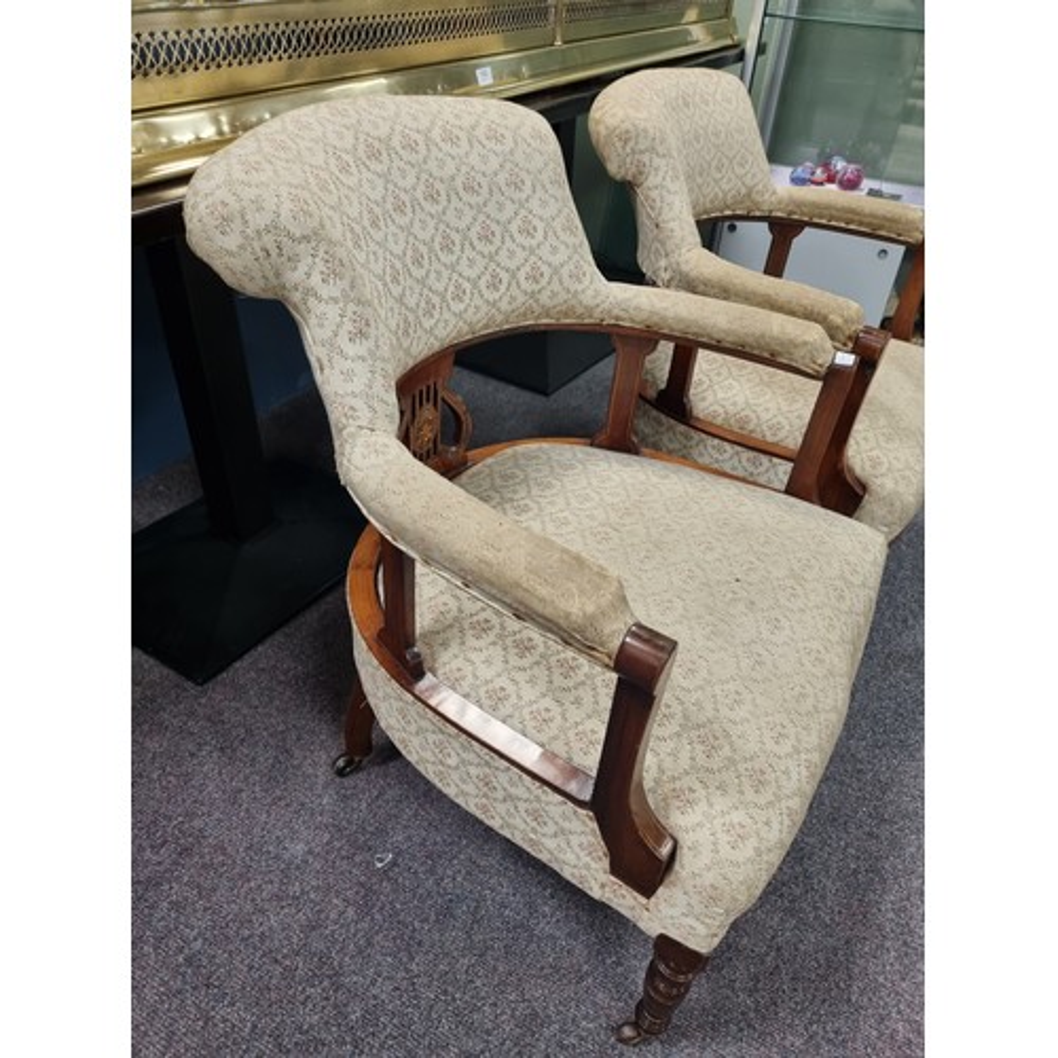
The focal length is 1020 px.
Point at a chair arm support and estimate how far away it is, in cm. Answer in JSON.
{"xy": [555, 612], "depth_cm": 80.6}
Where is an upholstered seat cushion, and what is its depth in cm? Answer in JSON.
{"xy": [714, 705], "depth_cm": 98.8}
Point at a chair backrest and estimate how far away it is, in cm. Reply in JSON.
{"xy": [396, 235], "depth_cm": 107.1}
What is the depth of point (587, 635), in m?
0.801
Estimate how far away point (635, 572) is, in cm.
111.9
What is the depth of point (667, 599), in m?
1.084
